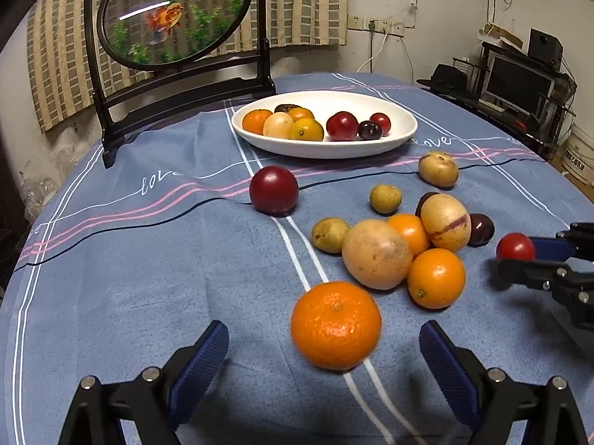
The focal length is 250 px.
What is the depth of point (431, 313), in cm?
14.8
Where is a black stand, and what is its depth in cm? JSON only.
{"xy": [193, 99], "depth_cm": 38.2}
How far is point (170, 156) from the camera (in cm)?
28.5
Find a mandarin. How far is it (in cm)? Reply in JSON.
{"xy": [335, 320], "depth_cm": 10.9}
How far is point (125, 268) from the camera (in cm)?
15.9
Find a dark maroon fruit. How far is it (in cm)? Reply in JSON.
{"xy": [482, 233], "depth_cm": 17.9}
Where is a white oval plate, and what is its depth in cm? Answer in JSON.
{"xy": [324, 104], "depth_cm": 38.4}
